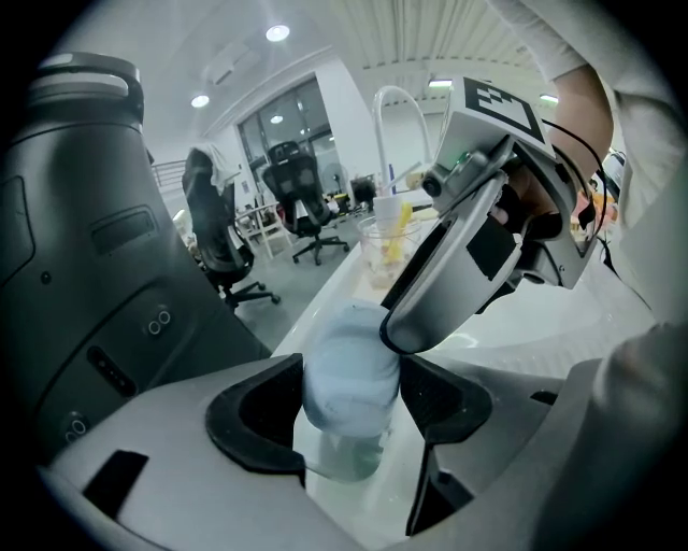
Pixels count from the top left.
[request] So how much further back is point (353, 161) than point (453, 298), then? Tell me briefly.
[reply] 377.0 cm, approximately.
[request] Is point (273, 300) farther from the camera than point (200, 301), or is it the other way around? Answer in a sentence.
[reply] That would be point (273, 300).
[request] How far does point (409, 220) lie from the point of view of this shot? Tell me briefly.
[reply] 17.3 cm from the camera.
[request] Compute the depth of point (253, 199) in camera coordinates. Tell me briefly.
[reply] 477.4 cm from the camera.
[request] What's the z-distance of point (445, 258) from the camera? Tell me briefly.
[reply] Maybe 6.1 cm.
